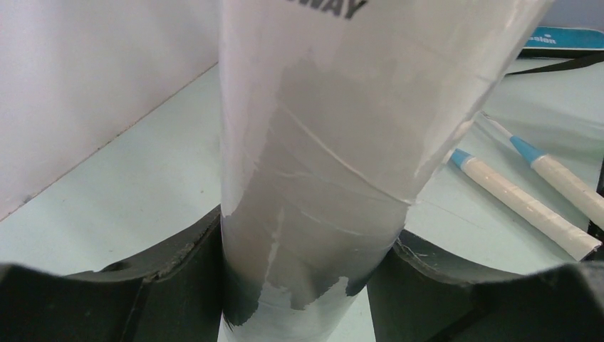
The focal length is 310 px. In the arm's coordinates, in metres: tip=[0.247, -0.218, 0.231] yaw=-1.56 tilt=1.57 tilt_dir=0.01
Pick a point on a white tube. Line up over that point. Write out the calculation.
White tube: pixel (578, 242)
Where the gripper would land: (330, 322)
Offset right in the image ≈ 0.269 m
Offset up in the image ≈ 0.064 m
Image right, in the arm's axes = (cos(yaw), sin(yaw)) = (cos(-1.56), sin(-1.56)) = (0.011, -1.000)
Image up, in the arm's axes = (-sin(yaw), cos(yaw)) = (1.000, 0.011)
Move = offset right × image right + offset up × image up = 0.269 × (0.011, -1.000) + 0.064 × (1.000, 0.011) = (0.067, -0.268) m
Goal = tip + move = (0.247, -0.218) + (0.067, -0.268) = (0.314, -0.486) m
Length of the move = √(0.067² + (-0.268)²) = 0.276 m
Lined up before moving (within 0.02 m)? 0.276 ≥ 0.02, so no
